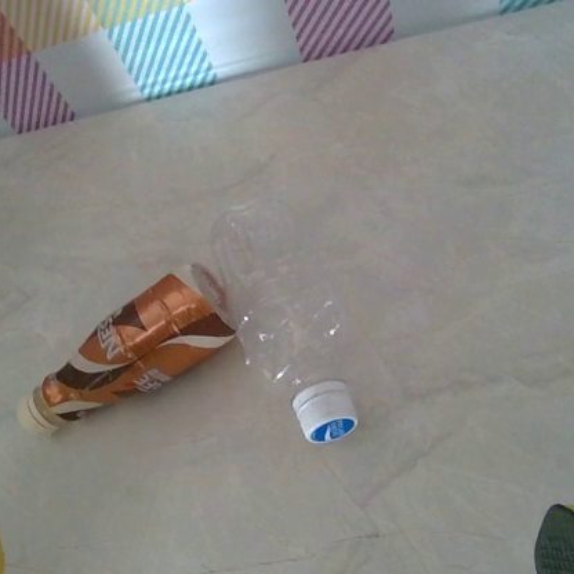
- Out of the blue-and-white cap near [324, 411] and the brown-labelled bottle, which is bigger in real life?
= brown-labelled bottle
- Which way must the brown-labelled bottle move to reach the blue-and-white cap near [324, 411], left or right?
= right
